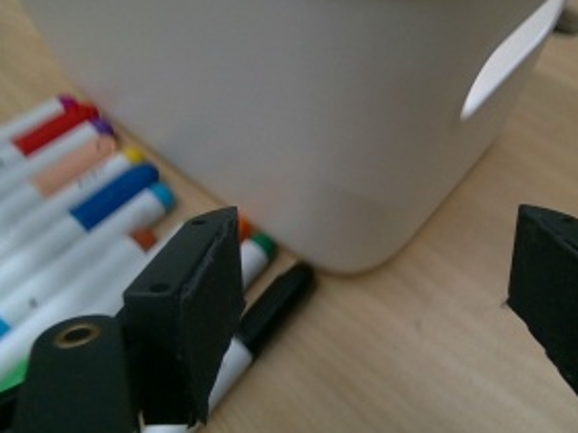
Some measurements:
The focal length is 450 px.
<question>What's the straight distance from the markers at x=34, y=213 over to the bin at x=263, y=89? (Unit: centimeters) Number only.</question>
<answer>15.3</answer>
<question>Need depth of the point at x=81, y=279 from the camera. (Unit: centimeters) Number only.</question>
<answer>20.8</answer>
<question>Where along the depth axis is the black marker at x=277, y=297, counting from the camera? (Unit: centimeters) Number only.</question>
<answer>19.9</answer>
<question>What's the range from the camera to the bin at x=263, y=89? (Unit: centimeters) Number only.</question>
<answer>13.3</answer>
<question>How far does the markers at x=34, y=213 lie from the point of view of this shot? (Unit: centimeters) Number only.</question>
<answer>22.9</answer>
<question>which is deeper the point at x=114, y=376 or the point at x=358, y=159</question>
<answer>point at x=358, y=159</answer>
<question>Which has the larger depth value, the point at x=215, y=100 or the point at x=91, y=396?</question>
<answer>point at x=215, y=100</answer>
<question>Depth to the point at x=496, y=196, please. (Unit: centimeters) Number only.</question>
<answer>23.8</answer>
